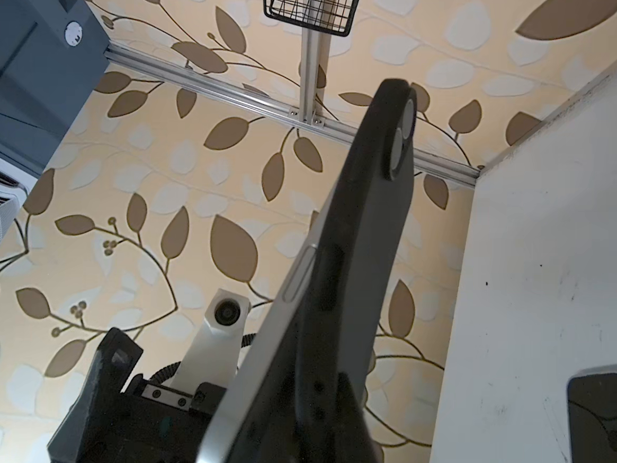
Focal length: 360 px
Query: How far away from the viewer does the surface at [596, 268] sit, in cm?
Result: Approximately 38.7 cm.
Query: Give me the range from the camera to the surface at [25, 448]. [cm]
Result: The surface at [25, 448] sits about 70.9 cm away.
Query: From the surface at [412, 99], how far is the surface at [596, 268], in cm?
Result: About 39.8 cm, straight-line.
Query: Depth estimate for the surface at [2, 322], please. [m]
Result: Estimated at 0.751 m.
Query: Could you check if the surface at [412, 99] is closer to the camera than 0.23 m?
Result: yes
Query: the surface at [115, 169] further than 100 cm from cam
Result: no
